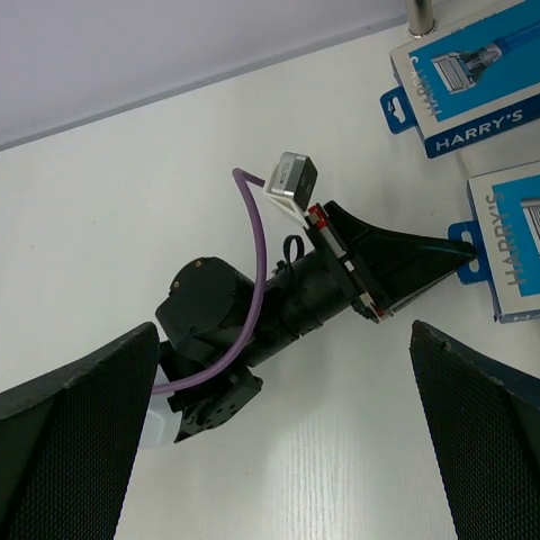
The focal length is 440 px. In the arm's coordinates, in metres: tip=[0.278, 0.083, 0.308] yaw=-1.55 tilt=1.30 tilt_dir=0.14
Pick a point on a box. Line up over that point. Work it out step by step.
Box: pixel (520, 61)
Spot straight below the gripper: (412, 412)
Gap right in the picture ≈ 0.139 m
Gap up in the picture ≈ 0.267 m
Picture right, in the arm's axes = (cos(yaw), sin(yaw)) = (cos(-1.55), sin(-1.55)) = (0.021, -1.000)
Picture up, in the arm's axes = (-sin(yaw), cos(yaw)) = (1.000, 0.021)
Move = gap right · picture right + gap up · picture up = 0.139 · (0.021, -1.000) + 0.267 · (1.000, 0.021) = (0.270, -0.133) m
Goal = tip + move = (0.278, 0.083) + (0.270, -0.133) = (0.548, -0.050) m
Distance to move = √(0.270² + (-0.133)²) = 0.301 m
Lined up to begin with (within 0.02 m)? 0.301 ≥ 0.02, so no
